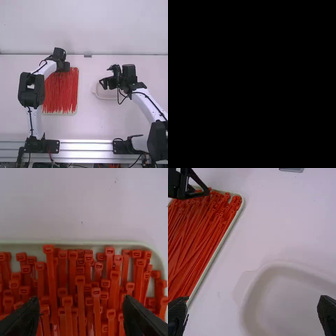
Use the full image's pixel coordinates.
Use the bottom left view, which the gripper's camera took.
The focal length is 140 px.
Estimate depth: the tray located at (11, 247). Somewhere near 13.4 cm.
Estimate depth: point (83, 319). Somewhere near 13.0 cm.
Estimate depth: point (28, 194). Somewhere near 14.7 cm.
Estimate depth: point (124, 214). Somewhere near 16.2 cm.
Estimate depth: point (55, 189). Somewhere near 15.1 cm.
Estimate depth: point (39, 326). Somewhere near 12.3 cm.
